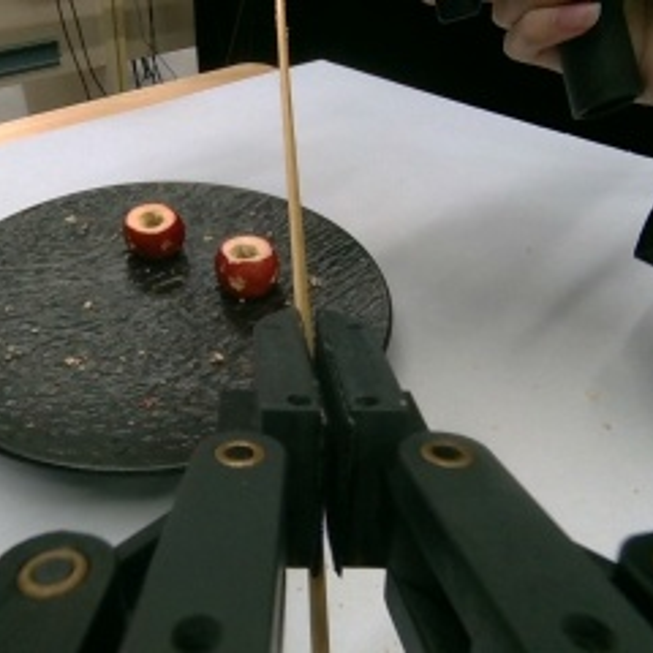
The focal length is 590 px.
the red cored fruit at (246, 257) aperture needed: 3.0 cm
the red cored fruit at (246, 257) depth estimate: 28.9 cm
